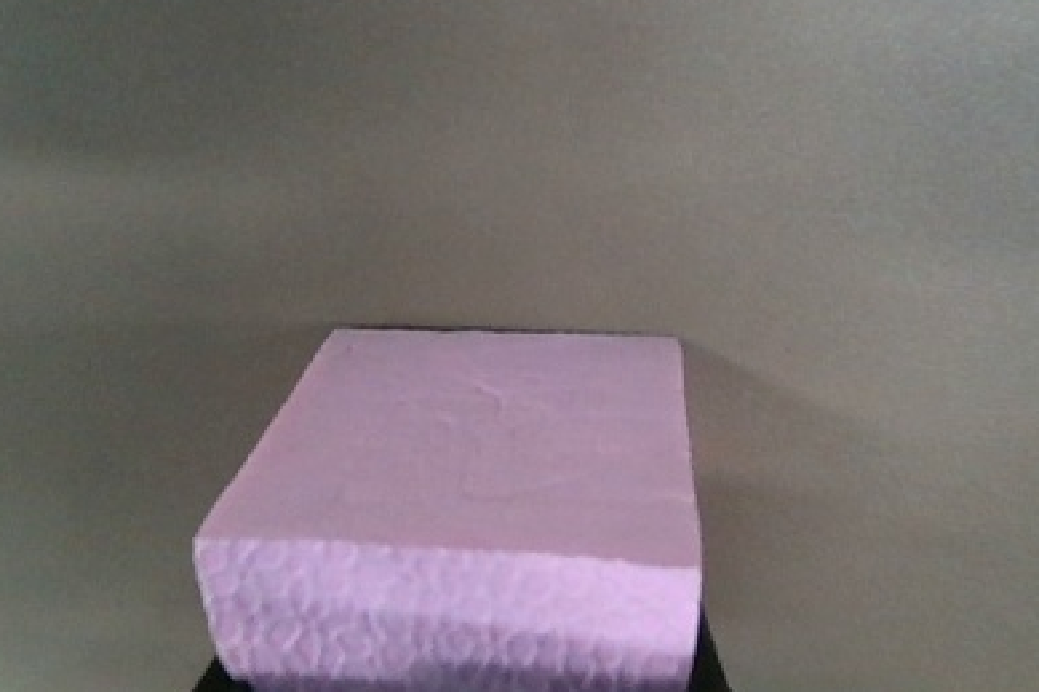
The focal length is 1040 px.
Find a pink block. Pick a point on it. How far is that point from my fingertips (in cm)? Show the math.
Where the fingertips would meet: at (475, 639), depth: about 16.4 cm
Pink block: at (450, 554), depth: about 11.5 cm
Forward = object depth - fingertip depth = 11.5 - 16.4 = -4.9 cm
Right of the fingertips: about 0.0 cm
Down from the fingertips: about -2.8 cm
Total distance = sqrt(forward^2 + right^2 + down^2) = sqrt((-4.9)^2 + 0.0^2 + (-2.8)^2) = 5.6 cm
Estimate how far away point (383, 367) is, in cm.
16.1
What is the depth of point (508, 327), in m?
0.178
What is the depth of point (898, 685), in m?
0.189
